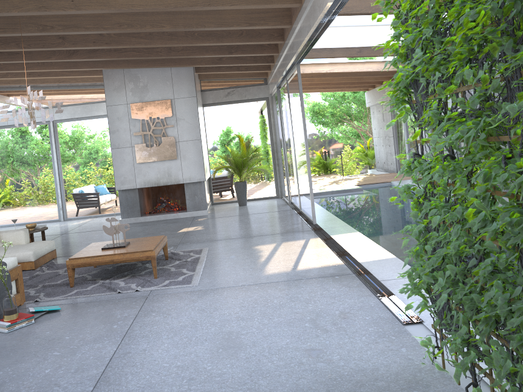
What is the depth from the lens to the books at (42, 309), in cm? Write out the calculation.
Edge pixels: (28, 310), (60, 307)
Actual span parallel to the image plane ≈ 31.7 cm
Span in the image = √((60 - 28)² + (310 - 307)²) = 32 px
Focal length ≈ 540 px
Distance from the camera = focal length · actual span / span in the image = 540 · 31.7 / 32 = 534.9 cm
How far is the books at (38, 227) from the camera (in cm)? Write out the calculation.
Edge pixels: (28, 228), (47, 226)
Actual span parallel to the image plane ≈ 33.2 cm
Span in the image = √((47 - 28)² + (228 - 226)²) = 19 px
Distance from the camera = focal length · actual span / span in the image = 540 · 33.2 / 19 = 943.6 cm
